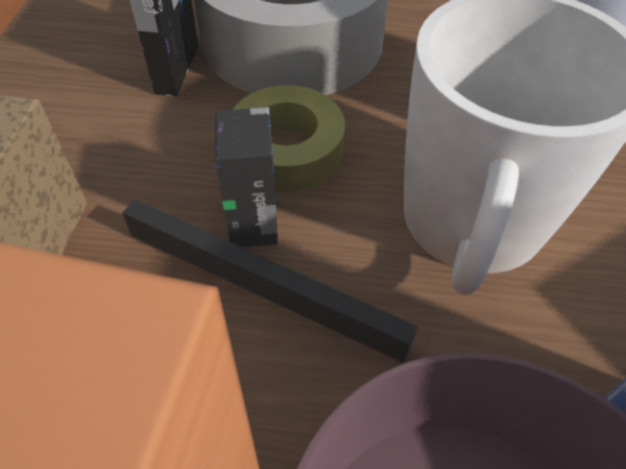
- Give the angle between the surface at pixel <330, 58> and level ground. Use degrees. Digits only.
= 90
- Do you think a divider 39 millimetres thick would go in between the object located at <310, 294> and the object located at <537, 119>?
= no
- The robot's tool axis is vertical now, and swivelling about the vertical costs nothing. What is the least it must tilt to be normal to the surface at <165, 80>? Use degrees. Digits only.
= 90
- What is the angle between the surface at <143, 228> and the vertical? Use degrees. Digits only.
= 1
